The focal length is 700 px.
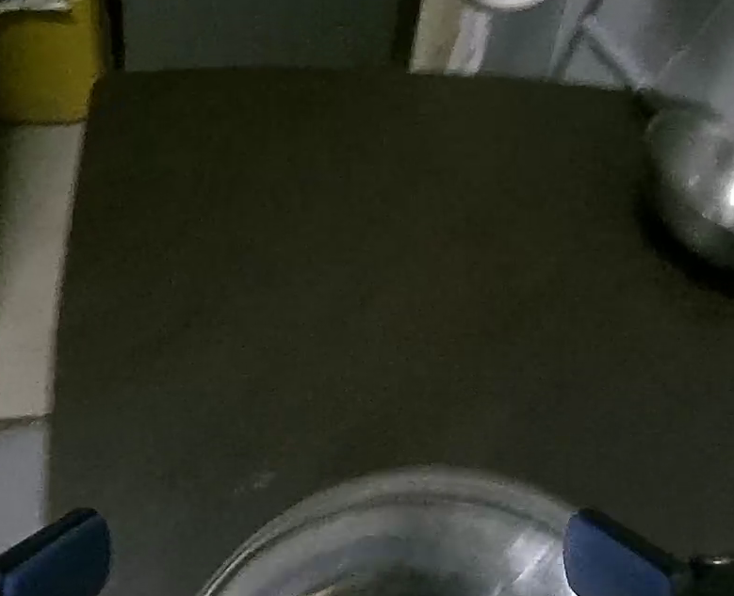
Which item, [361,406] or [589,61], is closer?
[361,406]

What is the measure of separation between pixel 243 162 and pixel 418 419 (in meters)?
0.182

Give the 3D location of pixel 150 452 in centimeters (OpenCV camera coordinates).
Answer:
(-8.2, 5.8, 25.3)

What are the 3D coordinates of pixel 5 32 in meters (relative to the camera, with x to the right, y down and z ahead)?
(-0.775, -0.590, 1.310)

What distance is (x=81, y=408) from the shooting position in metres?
0.261

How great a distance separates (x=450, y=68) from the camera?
776mm

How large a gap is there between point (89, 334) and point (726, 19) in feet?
1.705

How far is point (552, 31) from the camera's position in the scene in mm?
738

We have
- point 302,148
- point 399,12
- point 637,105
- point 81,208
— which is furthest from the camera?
point 399,12

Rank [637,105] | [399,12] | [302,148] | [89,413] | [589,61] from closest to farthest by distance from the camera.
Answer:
1. [89,413]
2. [302,148]
3. [637,105]
4. [589,61]
5. [399,12]

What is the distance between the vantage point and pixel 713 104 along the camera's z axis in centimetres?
52.3

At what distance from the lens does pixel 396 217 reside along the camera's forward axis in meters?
0.367

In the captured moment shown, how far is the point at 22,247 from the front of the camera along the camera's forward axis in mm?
1284

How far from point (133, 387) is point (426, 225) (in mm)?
172

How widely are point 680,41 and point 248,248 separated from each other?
0.445m

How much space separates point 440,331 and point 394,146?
14.3 cm

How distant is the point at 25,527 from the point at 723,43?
1.064 m

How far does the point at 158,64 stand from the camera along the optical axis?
106.4 centimetres

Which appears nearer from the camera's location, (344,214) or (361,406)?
(361,406)

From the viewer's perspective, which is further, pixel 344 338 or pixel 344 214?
pixel 344 214

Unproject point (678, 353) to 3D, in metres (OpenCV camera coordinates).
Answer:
(0.158, 0.026, 0.332)

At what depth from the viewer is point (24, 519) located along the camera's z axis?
937 millimetres

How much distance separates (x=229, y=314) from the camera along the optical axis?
12.01 inches
